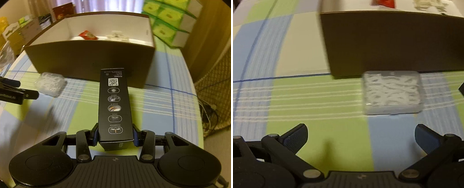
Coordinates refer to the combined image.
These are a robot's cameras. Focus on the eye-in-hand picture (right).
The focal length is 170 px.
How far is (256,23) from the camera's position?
33.7 centimetres

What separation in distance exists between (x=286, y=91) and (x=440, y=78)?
0.253 m

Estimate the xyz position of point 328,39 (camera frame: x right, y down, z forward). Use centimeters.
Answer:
(-2.3, -6.2, 18.6)

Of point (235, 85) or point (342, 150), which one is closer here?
point (342, 150)

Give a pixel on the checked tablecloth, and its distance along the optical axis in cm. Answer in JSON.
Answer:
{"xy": [272, 66], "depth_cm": 27.6}

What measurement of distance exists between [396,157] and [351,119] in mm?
79

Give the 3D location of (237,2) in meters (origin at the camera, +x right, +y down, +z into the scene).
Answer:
(-1.034, -0.805, 1.120)

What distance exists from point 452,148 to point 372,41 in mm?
149

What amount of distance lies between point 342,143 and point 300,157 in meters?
0.058

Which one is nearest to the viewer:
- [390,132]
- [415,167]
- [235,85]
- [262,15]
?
[415,167]

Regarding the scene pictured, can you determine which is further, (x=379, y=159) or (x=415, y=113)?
(x=415, y=113)

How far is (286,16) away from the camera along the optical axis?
0.341m

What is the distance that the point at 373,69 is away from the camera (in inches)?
9.61

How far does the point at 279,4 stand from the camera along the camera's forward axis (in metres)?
0.369

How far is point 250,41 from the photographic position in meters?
0.310

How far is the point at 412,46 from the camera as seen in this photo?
198 mm

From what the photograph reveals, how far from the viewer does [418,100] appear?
0.218 meters

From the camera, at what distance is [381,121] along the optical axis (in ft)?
0.742
